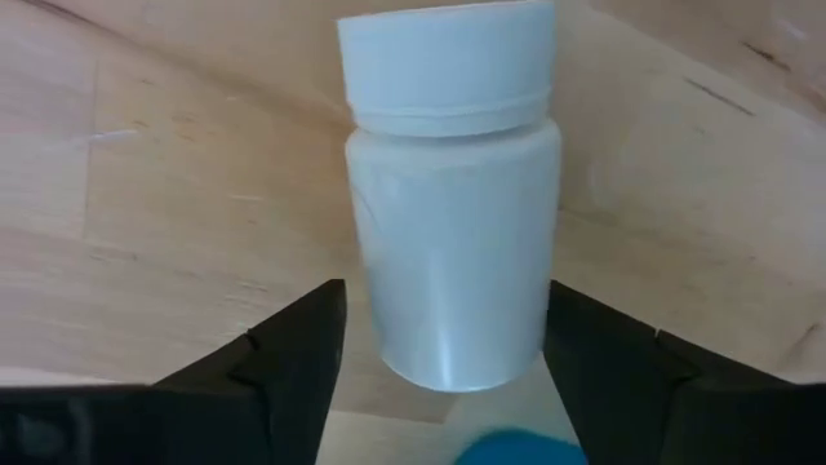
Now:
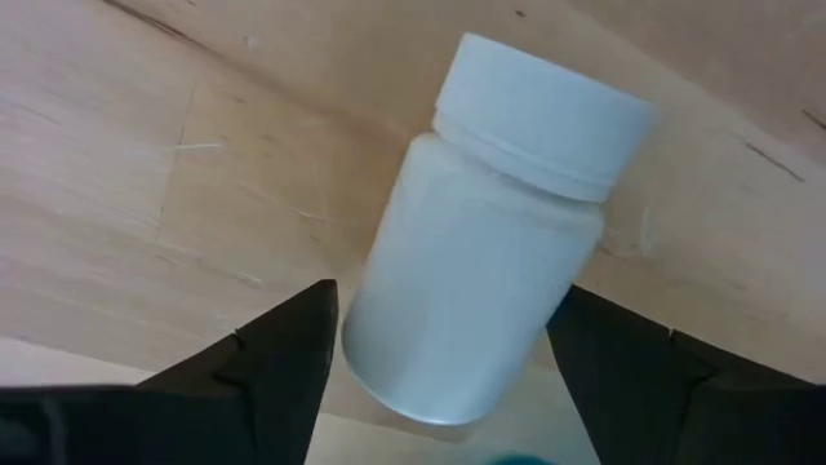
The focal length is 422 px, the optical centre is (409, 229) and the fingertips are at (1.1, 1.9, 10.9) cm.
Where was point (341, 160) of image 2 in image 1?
[269, 137]
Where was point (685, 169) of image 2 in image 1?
[629, 115]
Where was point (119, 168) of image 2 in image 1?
[31, 166]
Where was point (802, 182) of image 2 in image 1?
[752, 117]
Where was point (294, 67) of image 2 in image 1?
[200, 42]
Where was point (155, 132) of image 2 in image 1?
[63, 123]
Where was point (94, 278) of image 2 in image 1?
[26, 285]
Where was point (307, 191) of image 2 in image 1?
[238, 173]
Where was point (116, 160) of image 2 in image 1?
[27, 157]
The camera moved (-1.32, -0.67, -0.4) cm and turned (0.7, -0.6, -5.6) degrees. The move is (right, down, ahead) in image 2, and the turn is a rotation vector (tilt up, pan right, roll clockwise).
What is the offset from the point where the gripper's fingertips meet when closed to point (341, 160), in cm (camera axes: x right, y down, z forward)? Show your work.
In image 1: (269, 137)
Lens distortion: small
Corrected for the turn = (269, 137) rotated by (-0.7, 0.6, 5.6) degrees = (284, 130)
Parallax in x = 284 - 341 = -57 px
Pixels from centre = 284 - 409 = -125 px
Depth = (focal length · move right - pixels from centre · move ahead) / parallax = (422 · (-1.32) - (-125) · (-0.4)) / (-57) = (-557.04 - 50) / (-57) = -607.04 / (-57) = 10.6 cm
Right of the camera = (x - centre x) · depth / focal length = (341 - 409) · 10.6 / 422 = -1.7 cm
Down from the camera = (y - centre y) · depth / focal length = (160 - 229) · 10.6 / 422 = -1.7 cm
Offset = (right, down, depth) - fingertips = (-1.7, -1.7, 10.6) - (1.1, 1.9, 10.9) = (-2.8, -3.6, -0.3) cm
Between the fingers? no
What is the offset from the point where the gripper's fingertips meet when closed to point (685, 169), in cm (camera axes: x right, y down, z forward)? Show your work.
In image 1: (629, 115)
Lens distortion: small
Corrected for the turn = (629, 115) rotated by (-0.7, 0.6, 5.6) degrees = (644, 142)
Parallax in x = 644 - 685 = -41 px
Pixels from centre = 644 - 409 = 235 px
Depth = (focal length · move right - pixels from centre · move ahead) / parallax = (422 · (-1.32) - 235 · (-0.4)) / (-41) = (-557.04 - (-94)) / (-41) = -463.04 / (-41) = 11.3 cm
Right of the camera = (x - centre x) · depth / focal length = (685 - 409) · 11.3 / 422 = 7.4 cm
Down from the camera = (y - centre y) · depth / focal length = (169 - 229) · 11.3 / 422 = -1.6 cm
Offset = (right, down, depth) - fingertips = (7.4, -1.6, 11.3) - (1.1, 1.9, 10.9) = (6.3, -3.5, 0.4) cm
Between the fingers? no
